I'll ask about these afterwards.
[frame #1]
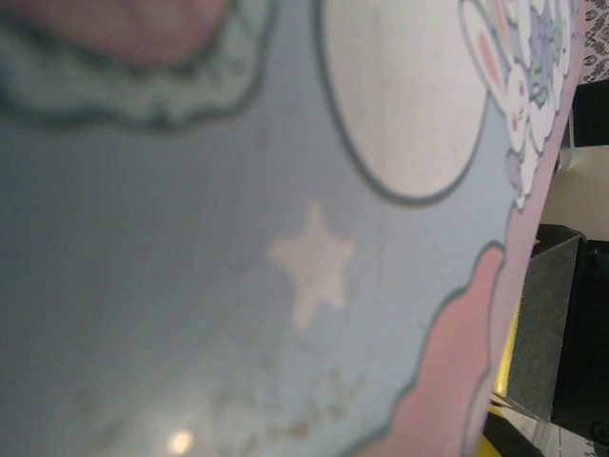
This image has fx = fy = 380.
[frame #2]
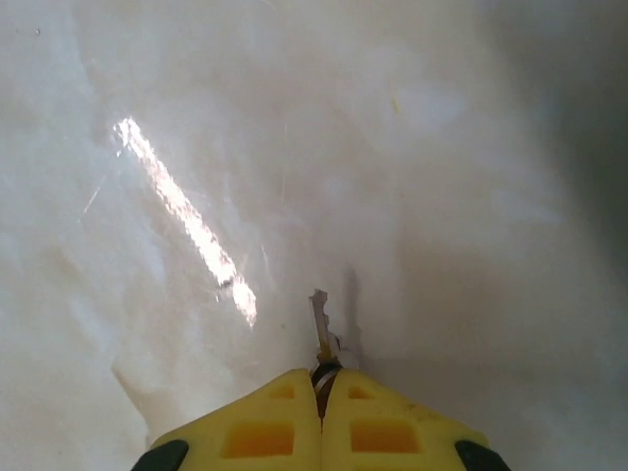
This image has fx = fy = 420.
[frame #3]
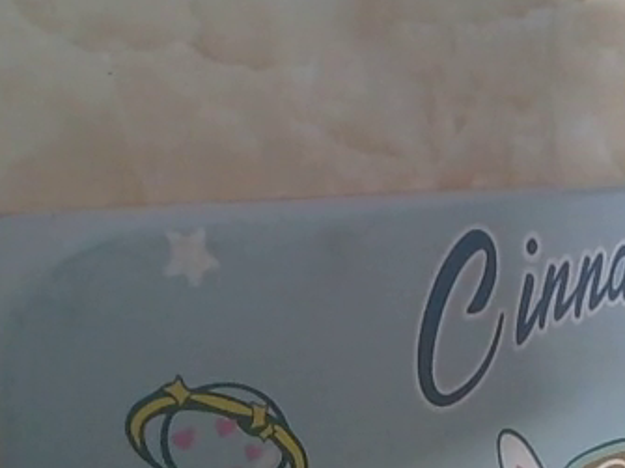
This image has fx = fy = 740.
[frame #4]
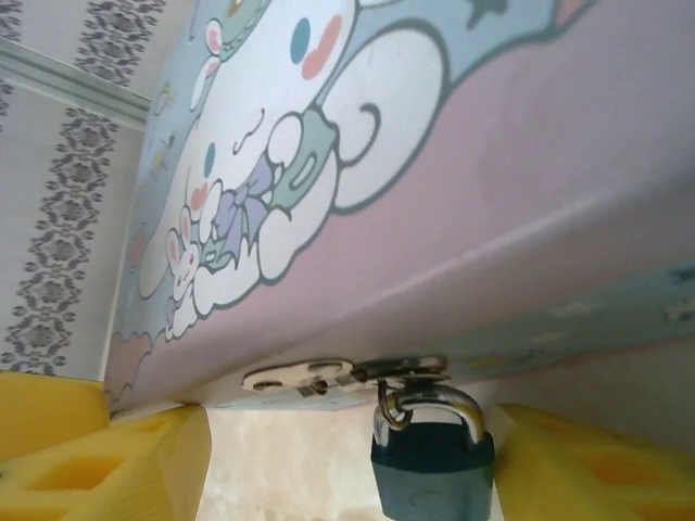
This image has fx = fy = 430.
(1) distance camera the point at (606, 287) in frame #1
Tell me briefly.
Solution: It's roughly 12.7 cm from the lens.
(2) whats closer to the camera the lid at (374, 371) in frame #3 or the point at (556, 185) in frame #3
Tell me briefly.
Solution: That would be the lid at (374, 371) in frame #3.
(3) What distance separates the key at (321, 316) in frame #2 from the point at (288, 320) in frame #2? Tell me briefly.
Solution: I'd say 0.8 cm.
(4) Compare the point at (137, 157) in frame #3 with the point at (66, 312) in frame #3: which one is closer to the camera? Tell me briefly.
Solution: It looks like the point at (66, 312) in frame #3 is nearer.
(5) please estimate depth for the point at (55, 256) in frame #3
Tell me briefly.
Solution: Its depth is about 7.1 cm.
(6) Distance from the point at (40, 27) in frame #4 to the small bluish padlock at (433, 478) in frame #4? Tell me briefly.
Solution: I'd say 70.6 cm.
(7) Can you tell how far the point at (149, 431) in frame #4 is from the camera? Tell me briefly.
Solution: Estimated at 7.9 cm.
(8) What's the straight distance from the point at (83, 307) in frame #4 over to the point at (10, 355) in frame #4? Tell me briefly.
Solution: Just about 9.8 cm.
